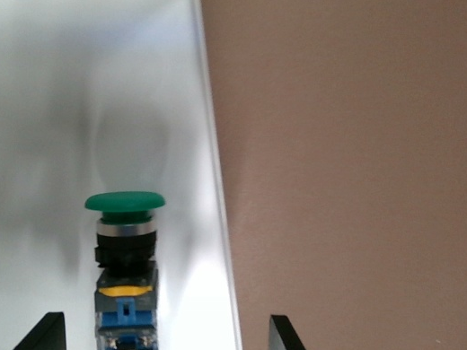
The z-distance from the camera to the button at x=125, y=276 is 0.166m.
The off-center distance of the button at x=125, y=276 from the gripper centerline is 0.022m left.
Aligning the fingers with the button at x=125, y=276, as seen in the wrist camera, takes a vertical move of 0.021m up.
